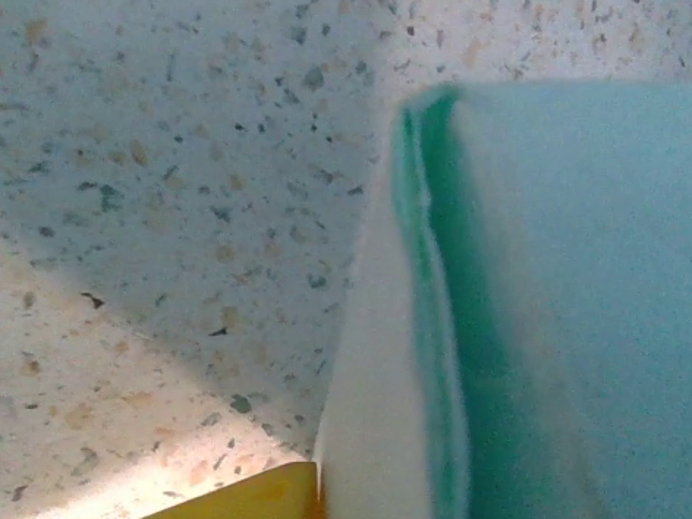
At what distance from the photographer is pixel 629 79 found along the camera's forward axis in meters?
0.142

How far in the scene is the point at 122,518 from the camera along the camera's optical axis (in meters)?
0.096

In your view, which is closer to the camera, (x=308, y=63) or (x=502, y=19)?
(x=308, y=63)

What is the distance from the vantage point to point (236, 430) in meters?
0.105

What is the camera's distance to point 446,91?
109 millimetres

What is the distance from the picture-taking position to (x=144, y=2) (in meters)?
0.074

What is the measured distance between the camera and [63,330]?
81mm

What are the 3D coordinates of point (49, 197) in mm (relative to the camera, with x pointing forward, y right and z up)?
(75, -39, 8)

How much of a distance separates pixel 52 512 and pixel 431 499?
60 millimetres

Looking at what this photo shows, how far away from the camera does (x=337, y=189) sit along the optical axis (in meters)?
0.101

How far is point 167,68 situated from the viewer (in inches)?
3.08

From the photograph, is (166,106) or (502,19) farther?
(502,19)

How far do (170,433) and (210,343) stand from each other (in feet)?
0.057

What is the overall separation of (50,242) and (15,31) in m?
0.026

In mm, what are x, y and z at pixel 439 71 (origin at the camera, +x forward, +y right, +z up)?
(106, 17, 34)

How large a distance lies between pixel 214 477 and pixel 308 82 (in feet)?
0.238

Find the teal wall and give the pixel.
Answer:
(620, 374)

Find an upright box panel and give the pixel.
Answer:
[380, 449]
